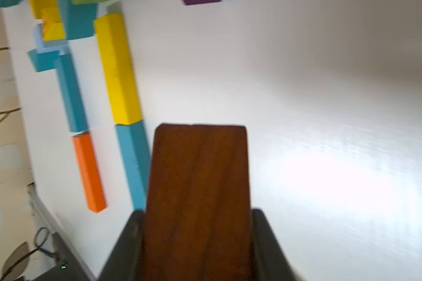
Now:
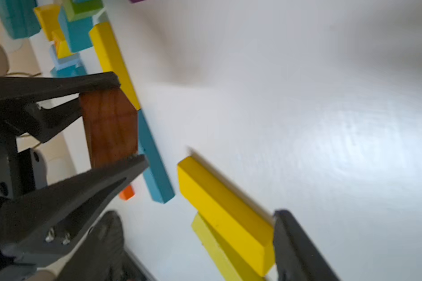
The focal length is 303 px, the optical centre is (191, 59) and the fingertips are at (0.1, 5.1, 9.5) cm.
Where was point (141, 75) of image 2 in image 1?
[149, 81]
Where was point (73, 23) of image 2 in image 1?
[77, 6]
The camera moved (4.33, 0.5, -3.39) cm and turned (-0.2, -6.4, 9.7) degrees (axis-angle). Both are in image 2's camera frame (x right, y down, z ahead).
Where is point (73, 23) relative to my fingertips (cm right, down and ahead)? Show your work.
Match in image 1: (77, 6)
Lens distortion: small
Without the rotation = (77, 6) rotated by (0.2, 6.4, -9.7) degrees = (107, 23)
Parallax in x = 107 - 73 = 34 px
Pixels from centre = 107 - 191 = -84 px
Depth = (focal length * move right - pixels from centre * move ahead) / parallax = (303 * 4.33 - (-84) * (-3.39)) / 34 = (1311.99 - 284.76) / 34 = 1027.23 / 34 = 30.2 cm
Right of the camera ≈ -11.9 cm
Down from the camera ≈ -3.3 cm
Offset = (right, down, depth) - fingertips = (-11.9, -3.3, 30.2) - (0.1, 5.1, 9.5) = (-12.0, -8.4, 20.7) cm
Between the fingers? no
